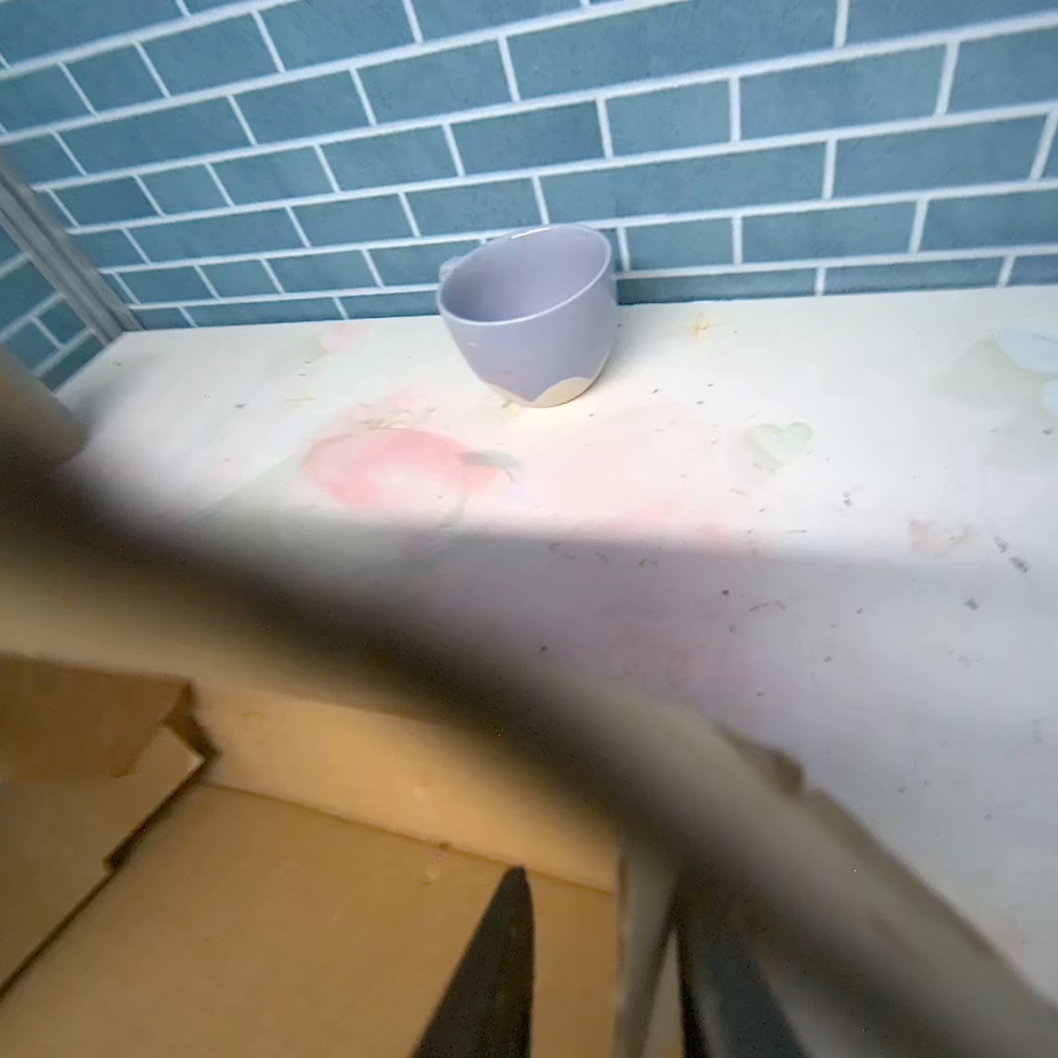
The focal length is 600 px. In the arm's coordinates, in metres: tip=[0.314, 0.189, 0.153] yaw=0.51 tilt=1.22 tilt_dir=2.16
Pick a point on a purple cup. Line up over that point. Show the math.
Purple cup: at (525, 295)
Spot straight below the gripper: (688, 1022)
Error right in the picture ≈ -0.067 m
Error up in the picture ≈ 0.408 m
Picture right, in the arm's axes = (cos(yaw), sin(yaw)) = (cos(0.51), sin(0.51)) = (0.873, 0.488)
Picture up, in the arm's axes = (-sin(yaw), cos(yaw)) = (-0.488, 0.873)
Move = error right · picture right + error up · picture up = -0.067 · (0.873, 0.488) + 0.408 · (-0.488, 0.873) = (-0.258, 0.323) m
Goal = tip + move = (0.314, 0.189) + (-0.258, 0.323) = (0.056, 0.512) m
Distance to move = √((-0.258)² + 0.323²) = 0.413 m
Lined up before the move (within 0.02 m)? 0.413 ≥ 0.02, so no
